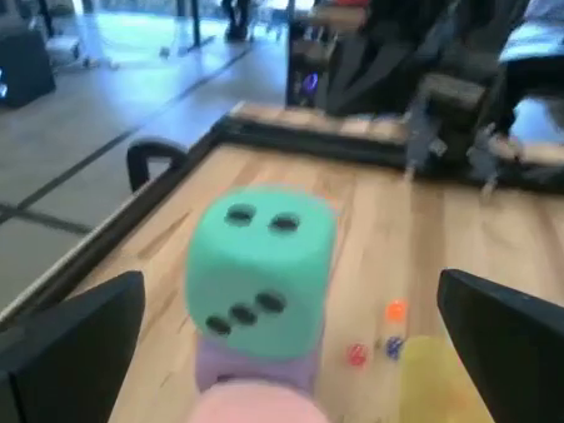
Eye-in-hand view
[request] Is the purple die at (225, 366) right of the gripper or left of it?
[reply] From what I can see, left.
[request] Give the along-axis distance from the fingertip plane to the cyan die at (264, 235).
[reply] The cyan die at (264, 235): 0.116 metres.
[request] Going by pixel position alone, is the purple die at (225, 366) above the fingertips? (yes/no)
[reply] No.
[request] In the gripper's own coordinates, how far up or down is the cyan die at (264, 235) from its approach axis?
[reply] Go 0.034 metres down.
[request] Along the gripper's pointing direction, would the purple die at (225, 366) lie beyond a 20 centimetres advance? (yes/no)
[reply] No
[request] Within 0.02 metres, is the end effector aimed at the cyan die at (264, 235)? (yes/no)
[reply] No
